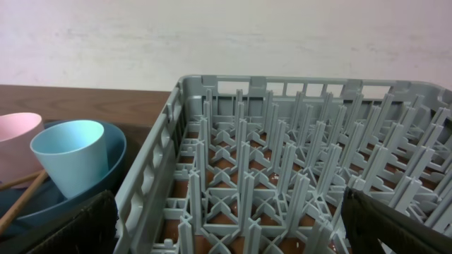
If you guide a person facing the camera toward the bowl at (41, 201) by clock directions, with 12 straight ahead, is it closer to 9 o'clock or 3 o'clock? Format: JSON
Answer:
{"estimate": "3 o'clock"}
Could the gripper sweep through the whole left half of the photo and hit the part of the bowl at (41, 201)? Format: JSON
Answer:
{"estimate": "yes"}
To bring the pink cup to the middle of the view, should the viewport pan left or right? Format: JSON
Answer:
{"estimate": "left"}
